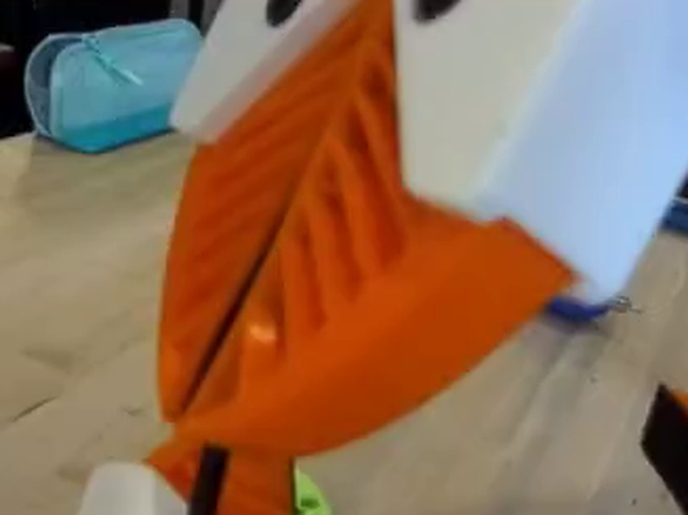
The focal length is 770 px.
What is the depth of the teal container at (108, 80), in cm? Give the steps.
True size ≈ 10.5 cm
Edges: (108, 29), (123, 143)
Size in pixels = √((123 - 108)² + (143 - 29)²) = 115 px
Distance from the camera = focal length × true size / size in pixels = 770 × 10.5 / 115 = 70.3 cm
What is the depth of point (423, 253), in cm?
11.2
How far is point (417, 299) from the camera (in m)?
0.114
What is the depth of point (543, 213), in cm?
10.7
